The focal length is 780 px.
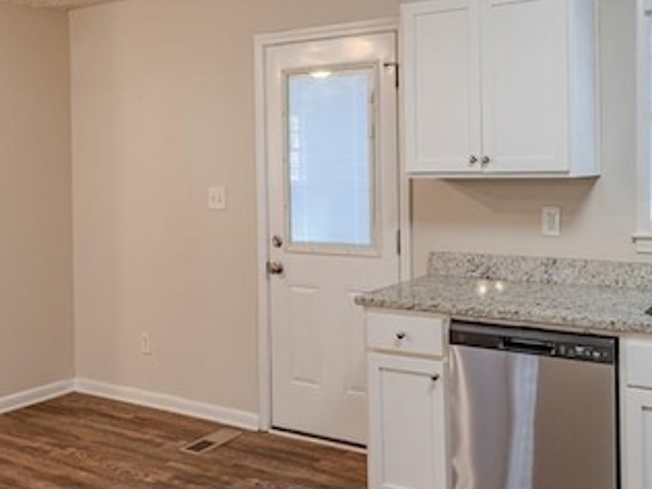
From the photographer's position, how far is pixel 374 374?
303 cm

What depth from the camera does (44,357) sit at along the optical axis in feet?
16.0

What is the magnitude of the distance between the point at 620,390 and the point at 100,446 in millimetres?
2610

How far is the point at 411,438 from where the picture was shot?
296 centimetres

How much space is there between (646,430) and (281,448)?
1945 millimetres

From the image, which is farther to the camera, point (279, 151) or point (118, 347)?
point (118, 347)

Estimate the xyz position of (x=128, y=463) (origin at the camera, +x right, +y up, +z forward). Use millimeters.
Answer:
(-898, -999, 3805)

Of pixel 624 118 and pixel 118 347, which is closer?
pixel 624 118

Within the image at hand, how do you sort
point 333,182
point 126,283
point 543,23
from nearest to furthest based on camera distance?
point 543,23
point 333,182
point 126,283

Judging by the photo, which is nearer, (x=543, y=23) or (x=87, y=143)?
(x=543, y=23)

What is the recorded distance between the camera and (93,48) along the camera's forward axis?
4.73 meters

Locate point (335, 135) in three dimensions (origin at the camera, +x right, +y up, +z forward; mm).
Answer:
(49, 540, 3835)

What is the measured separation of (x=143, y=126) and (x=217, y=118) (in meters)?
0.57

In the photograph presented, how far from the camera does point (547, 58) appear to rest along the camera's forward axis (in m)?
2.77

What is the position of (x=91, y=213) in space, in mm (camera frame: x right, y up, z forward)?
(-1406, 197, 4879)

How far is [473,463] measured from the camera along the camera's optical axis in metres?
2.81

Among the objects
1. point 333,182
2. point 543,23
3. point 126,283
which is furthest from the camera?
point 126,283

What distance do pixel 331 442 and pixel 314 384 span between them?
287 millimetres

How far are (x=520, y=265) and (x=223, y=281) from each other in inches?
67.8

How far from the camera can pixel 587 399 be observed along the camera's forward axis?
2.54 meters

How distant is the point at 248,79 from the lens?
4.08 metres

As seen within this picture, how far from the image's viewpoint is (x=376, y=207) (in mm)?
3715

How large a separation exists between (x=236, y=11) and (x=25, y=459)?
7.94 feet
